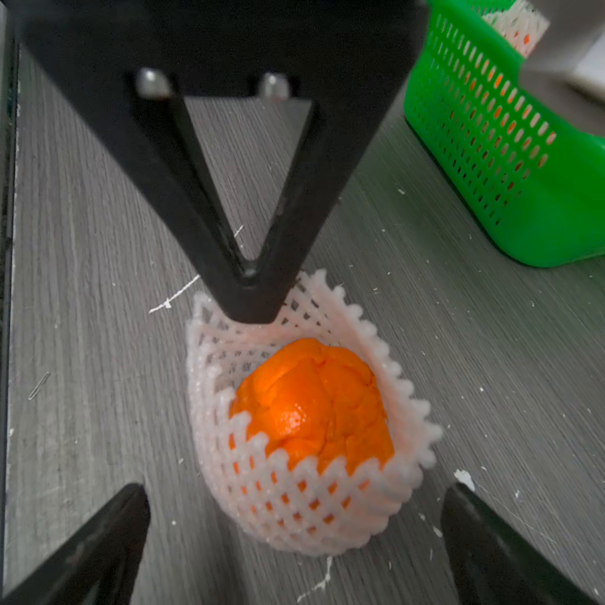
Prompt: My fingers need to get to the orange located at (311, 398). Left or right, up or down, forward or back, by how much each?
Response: Right: 0.003 m, then up: 0.013 m, then forward: 0.024 m

